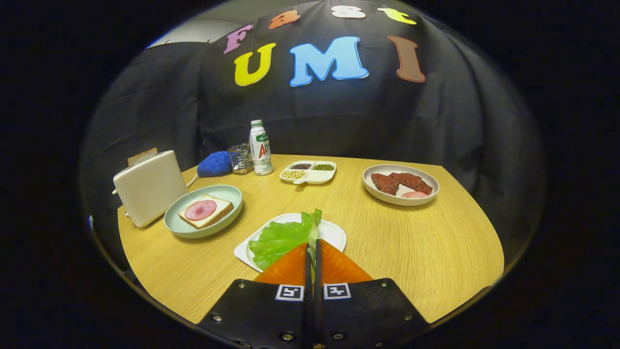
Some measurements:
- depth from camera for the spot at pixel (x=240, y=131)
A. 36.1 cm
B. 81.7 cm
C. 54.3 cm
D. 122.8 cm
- B
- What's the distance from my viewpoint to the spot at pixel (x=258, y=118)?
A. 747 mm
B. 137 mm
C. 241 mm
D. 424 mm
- A
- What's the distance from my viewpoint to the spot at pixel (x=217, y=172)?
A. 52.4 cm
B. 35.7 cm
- A
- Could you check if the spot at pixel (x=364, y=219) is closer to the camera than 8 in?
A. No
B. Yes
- A
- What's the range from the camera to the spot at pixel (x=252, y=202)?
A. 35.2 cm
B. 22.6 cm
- A
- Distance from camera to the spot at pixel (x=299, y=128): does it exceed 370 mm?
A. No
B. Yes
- B
